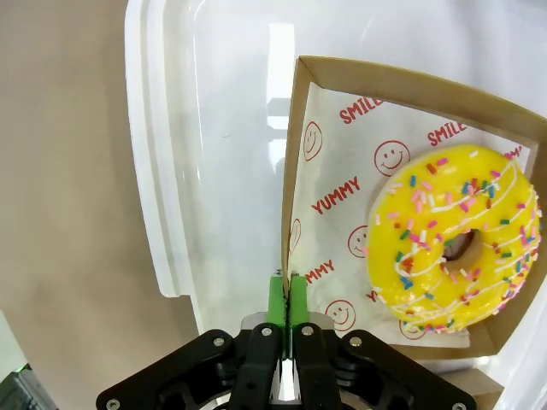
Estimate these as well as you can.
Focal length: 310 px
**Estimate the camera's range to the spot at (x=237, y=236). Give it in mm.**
approximately 156 millimeters

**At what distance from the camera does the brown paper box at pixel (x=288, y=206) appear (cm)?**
approximately 13.7 centimeters

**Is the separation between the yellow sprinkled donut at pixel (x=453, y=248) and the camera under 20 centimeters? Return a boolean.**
true

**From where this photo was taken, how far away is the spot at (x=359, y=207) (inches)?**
approximately 5.7 inches

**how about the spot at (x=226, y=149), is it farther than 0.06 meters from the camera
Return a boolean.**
true

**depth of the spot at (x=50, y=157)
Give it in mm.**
approximately 166 millimeters

